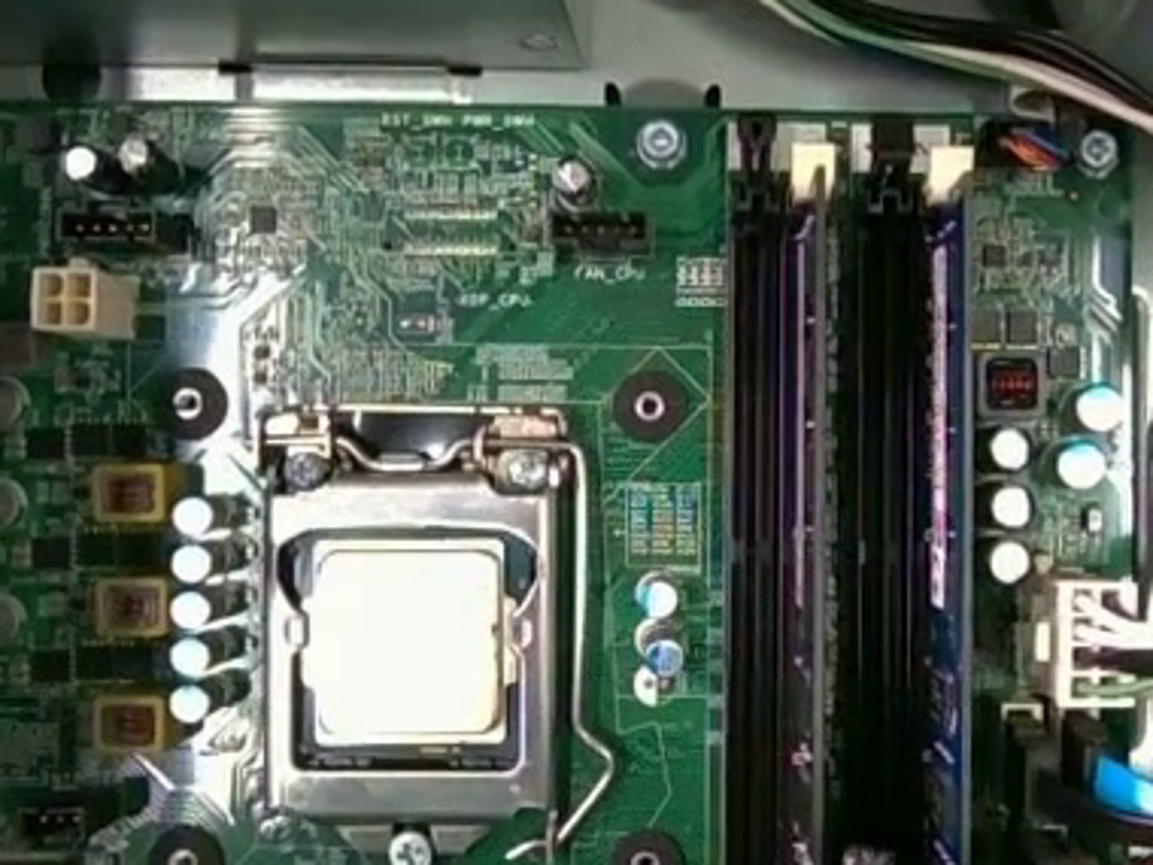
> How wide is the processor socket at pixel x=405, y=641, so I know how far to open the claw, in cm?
3.1 cm
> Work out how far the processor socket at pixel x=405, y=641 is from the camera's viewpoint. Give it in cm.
19.2 cm
